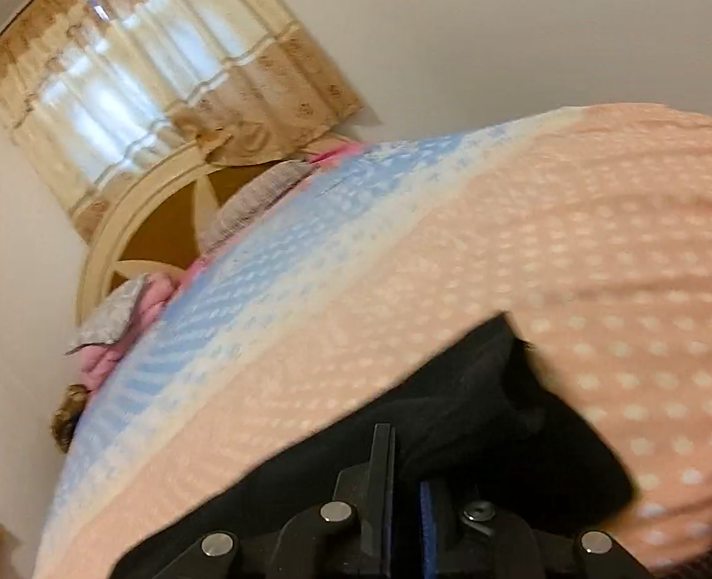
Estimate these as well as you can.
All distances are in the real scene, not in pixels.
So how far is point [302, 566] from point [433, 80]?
Somewhere around 237.4 centimetres.
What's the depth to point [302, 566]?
Approximately 5.7 centimetres.
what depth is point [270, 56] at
I'd say 173.7 centimetres.
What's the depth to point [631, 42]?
79.5 centimetres or so.
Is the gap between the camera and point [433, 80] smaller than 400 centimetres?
yep
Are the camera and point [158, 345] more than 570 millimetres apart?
yep
